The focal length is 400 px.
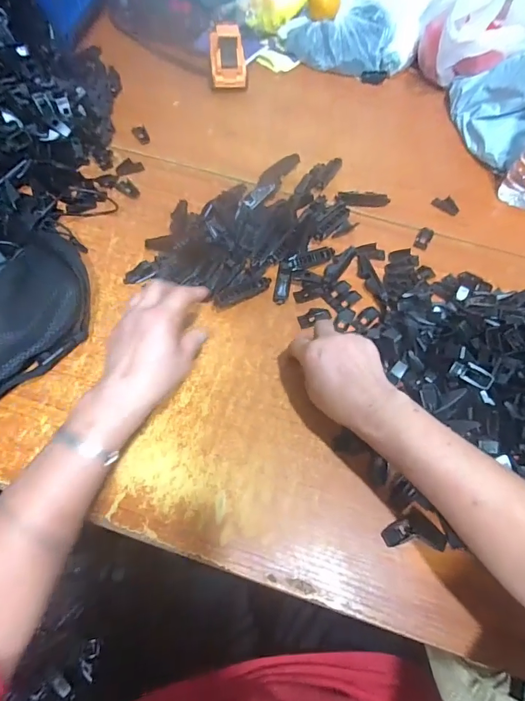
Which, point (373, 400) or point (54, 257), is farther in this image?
point (54, 257)

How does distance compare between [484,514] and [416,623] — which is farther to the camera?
[416,623]

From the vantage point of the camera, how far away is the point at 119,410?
32.5cm

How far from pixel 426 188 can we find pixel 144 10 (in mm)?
659

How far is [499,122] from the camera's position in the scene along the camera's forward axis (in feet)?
2.103

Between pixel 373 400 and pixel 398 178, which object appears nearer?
pixel 373 400

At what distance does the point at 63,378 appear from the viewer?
1.466 ft

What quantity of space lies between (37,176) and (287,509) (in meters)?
0.569

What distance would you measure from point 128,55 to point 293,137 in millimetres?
391

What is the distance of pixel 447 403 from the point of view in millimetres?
418

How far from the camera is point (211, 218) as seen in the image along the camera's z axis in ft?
1.770

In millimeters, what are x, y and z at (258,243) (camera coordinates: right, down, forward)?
(-6, -140, 522)

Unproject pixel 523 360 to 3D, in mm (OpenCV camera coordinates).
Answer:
(288, 11, 440)

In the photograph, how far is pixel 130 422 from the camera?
330mm

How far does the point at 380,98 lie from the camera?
72.5 centimetres

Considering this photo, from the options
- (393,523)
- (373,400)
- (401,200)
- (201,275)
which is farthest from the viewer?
(401,200)

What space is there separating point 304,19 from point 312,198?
0.450 metres

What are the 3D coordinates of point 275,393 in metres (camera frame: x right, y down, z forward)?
(0.014, 0.049, 0.456)

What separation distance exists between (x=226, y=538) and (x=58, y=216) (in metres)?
0.476

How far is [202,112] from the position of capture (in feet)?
2.274

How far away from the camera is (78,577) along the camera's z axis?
1.960 ft

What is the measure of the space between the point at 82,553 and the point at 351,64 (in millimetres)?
975

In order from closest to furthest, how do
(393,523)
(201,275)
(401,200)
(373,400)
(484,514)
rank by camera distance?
(484,514) → (373,400) → (393,523) → (201,275) → (401,200)
